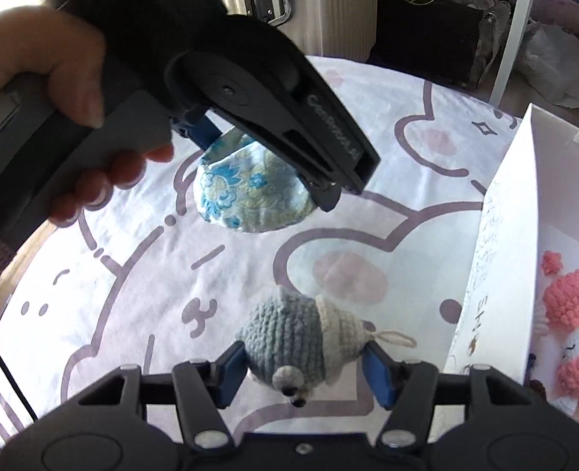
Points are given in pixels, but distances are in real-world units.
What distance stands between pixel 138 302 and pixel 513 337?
0.27 metres

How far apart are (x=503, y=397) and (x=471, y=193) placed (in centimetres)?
26.2

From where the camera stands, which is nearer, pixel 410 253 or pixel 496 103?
pixel 410 253

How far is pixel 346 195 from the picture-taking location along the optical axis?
289 mm

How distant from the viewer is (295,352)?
0.348 ft

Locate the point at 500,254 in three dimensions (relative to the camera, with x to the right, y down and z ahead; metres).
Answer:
(0.128, 0.009, 0.163)

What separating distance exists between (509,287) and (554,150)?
16.1 centimetres

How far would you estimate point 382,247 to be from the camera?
0.25 m

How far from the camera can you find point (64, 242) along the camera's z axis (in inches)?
12.38

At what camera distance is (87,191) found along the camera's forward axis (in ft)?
0.28

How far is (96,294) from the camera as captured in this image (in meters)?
0.26

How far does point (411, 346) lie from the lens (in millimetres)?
206

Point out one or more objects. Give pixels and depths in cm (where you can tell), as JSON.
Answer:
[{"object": "pouch", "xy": [250, 198]}, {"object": "grey-blue crocheted toy", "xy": [292, 340], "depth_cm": 10.8}]

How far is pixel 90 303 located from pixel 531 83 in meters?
1.17

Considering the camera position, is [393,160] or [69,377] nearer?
[69,377]

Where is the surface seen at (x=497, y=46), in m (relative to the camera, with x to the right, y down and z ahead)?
(0.500, -0.493, 0.566)

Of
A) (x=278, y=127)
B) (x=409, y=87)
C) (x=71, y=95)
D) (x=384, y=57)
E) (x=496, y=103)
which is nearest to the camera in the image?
(x=71, y=95)

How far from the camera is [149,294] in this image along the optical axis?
0.838 feet
